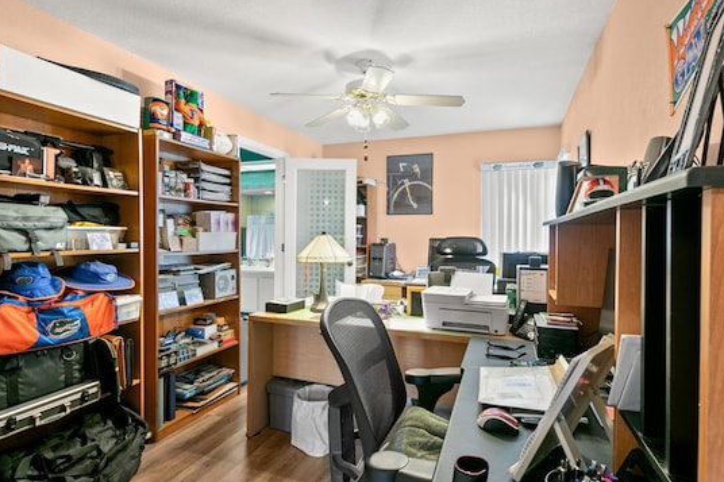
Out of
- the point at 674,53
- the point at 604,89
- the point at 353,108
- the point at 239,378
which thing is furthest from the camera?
the point at 239,378

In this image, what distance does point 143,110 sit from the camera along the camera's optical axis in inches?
102

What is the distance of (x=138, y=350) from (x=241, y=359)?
3.82 feet

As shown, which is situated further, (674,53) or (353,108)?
(353,108)

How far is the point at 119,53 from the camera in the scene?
2624 millimetres

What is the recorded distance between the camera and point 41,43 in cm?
219

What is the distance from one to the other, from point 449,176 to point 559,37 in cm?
246

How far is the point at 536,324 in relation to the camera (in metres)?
1.78

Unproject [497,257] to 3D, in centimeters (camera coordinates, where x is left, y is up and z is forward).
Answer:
(-152, -18, 468)

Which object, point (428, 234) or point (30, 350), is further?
point (428, 234)

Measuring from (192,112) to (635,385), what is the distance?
285 centimetres

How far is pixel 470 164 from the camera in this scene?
4771mm

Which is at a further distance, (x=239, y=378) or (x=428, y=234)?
(x=428, y=234)

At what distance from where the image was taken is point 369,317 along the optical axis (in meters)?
1.68

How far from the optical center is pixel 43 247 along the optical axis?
77.4 inches

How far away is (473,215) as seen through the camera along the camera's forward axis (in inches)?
188

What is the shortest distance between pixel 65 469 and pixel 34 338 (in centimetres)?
67

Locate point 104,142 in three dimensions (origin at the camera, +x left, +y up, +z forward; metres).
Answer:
(1.54, 0.59, 2.50)

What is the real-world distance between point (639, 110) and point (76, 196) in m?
2.85

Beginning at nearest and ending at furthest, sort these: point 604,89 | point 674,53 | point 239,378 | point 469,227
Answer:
point 674,53 → point 604,89 → point 239,378 → point 469,227

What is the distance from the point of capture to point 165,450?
2.49 metres

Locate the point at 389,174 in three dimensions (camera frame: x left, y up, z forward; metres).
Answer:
(-0.34, 0.82, 5.13)

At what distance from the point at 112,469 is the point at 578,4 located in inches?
130
